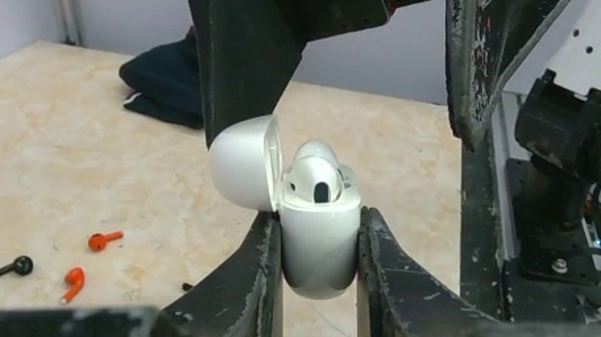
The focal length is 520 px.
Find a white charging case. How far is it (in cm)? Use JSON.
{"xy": [245, 153], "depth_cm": 12.3}
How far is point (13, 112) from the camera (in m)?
0.655
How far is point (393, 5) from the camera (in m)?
0.197
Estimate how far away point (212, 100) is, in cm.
15.8
